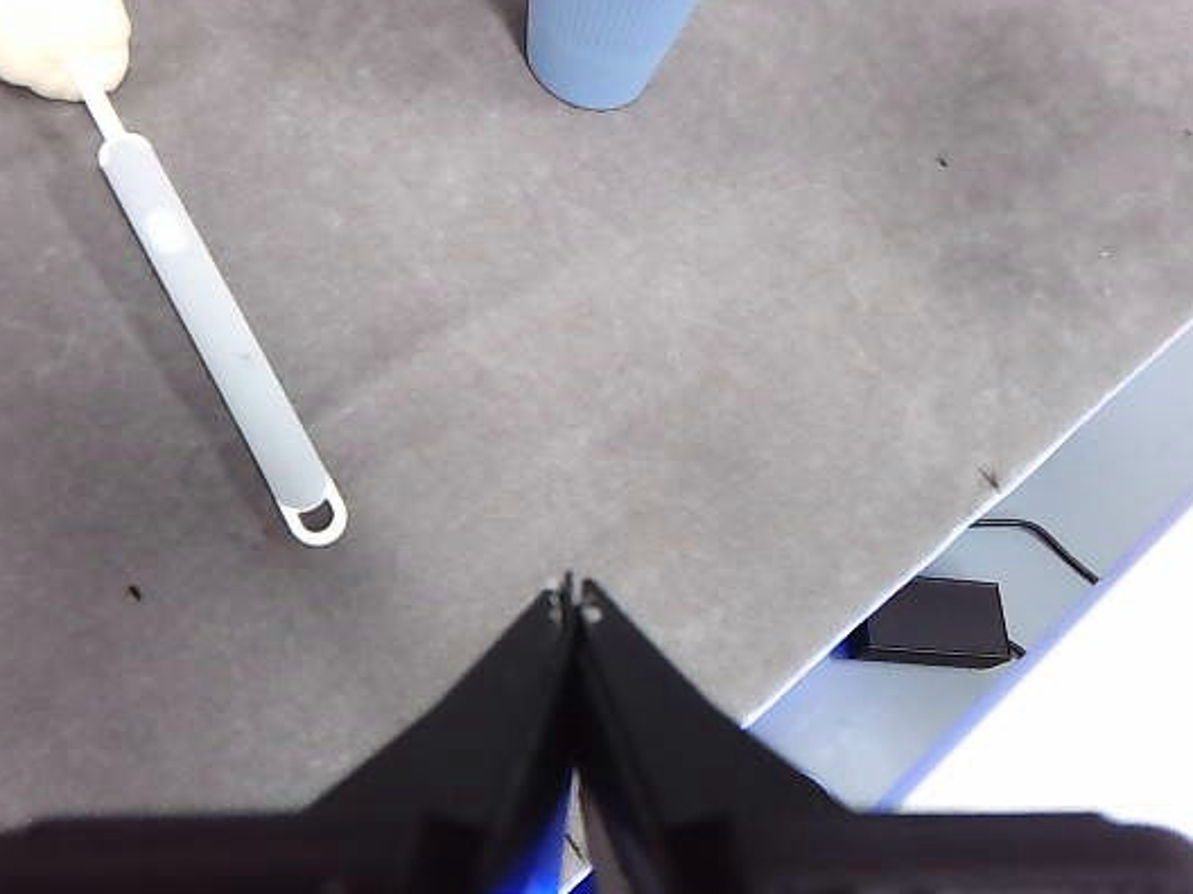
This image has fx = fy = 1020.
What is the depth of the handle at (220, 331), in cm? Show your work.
Physical size ≈ 16.6 cm
Endpoints: (117, 134), (330, 540)
Size in the image = √((330 - 117)² + (540 - 134)²) = 458 px
Distance from the camera = focal length × physical size / size in the image = 1020 × 16.6 / 458 = 37.0 cm
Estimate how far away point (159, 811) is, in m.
0.300
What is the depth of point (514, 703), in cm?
9.7
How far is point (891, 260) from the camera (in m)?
0.457
